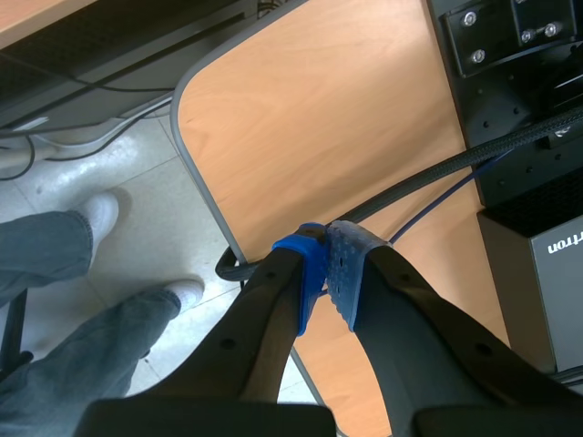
* **depth of the surface at 225,219 (metres):** 0.339
* **closer to viewer the surface at 353,158 vs the surface at 168,238:** surface at 353,158
* **the surface at 504,98/the surface at 85,333 closer to camera:** surface at 504,98
* **viewer distance to the surface at 246,140 (metres):** 0.316
* **the surface at 230,210 depth (metres):** 0.336
* **the surface at 504,98 distance from the surface at 246,140 (metres):** 0.234
* **the surface at 230,210 to the surface at 168,238 dist (metres):** 0.798
